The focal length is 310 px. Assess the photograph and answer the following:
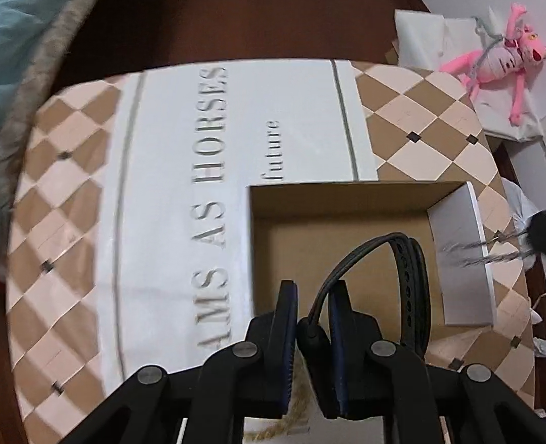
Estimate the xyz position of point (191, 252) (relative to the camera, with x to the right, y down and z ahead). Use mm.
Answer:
(-69, 26, 258)

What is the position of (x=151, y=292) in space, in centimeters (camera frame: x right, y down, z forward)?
(-10.5, 6.0, 24.7)

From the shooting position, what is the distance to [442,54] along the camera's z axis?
676mm

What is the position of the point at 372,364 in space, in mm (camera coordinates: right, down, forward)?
(25, 38, 73)

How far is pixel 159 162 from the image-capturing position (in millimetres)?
280

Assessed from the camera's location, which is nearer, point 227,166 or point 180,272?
point 180,272

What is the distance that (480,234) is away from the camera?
19.6 centimetres

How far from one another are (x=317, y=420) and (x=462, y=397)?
0.204 m

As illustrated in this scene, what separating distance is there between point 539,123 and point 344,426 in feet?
2.761

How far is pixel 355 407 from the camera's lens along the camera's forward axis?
0.066m

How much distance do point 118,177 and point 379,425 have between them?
0.329 meters

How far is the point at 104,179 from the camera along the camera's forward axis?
273mm

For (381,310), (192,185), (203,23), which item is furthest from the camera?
(203,23)

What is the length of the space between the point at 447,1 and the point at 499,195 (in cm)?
98.0

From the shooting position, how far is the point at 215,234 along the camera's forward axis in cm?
26.3

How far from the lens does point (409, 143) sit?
29.6 cm

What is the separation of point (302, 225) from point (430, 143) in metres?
0.172

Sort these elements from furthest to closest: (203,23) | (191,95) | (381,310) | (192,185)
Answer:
(203,23)
(191,95)
(192,185)
(381,310)

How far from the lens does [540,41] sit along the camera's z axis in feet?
1.452

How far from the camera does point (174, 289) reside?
0.814 ft

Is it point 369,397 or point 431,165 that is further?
point 431,165

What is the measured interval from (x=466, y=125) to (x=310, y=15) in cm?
93.1

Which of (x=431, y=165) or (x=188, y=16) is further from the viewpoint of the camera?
(x=188, y=16)
